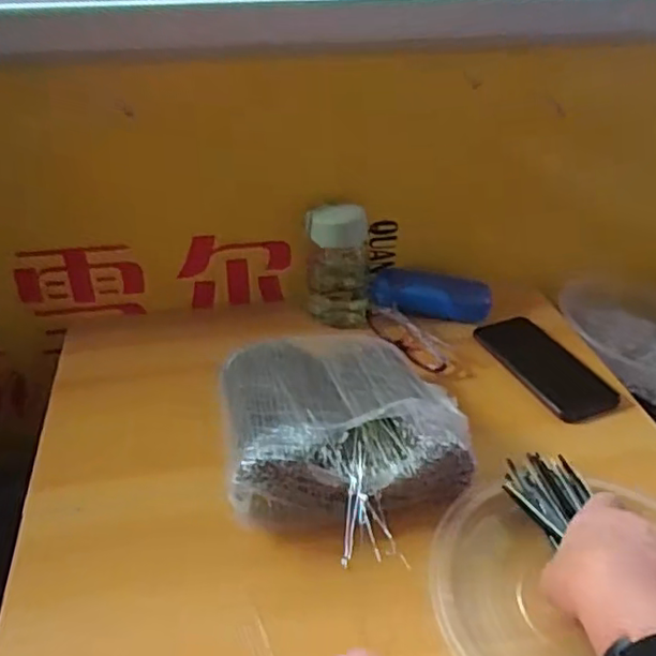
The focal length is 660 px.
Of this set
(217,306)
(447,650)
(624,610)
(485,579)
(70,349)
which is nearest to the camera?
(624,610)

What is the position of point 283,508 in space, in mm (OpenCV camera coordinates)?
(-35, 142, 515)

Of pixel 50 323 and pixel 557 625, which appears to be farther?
pixel 50 323

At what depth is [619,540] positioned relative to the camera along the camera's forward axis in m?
0.422

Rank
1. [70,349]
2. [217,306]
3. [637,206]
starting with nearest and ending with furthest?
[70,349] < [217,306] < [637,206]

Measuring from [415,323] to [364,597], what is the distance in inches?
14.07

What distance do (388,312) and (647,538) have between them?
0.397 meters

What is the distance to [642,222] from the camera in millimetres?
972

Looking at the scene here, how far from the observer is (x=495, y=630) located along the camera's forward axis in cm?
46.7

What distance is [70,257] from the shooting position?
74.8 cm

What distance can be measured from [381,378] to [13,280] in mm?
453

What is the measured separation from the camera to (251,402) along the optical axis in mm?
563

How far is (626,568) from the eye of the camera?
40.0cm

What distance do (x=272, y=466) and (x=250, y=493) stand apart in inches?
1.04

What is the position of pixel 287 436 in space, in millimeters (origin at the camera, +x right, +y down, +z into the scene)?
(-32, 86, 523)

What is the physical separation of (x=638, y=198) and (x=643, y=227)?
0.046 m

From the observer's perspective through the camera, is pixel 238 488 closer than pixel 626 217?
Yes

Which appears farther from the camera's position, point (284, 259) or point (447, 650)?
point (284, 259)

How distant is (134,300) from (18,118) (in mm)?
246

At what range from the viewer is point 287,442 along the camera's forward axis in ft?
1.700

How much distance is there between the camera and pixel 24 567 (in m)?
0.497

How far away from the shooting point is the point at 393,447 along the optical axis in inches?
21.20

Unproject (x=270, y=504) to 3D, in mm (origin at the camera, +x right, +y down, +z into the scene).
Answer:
(-45, 137, 511)
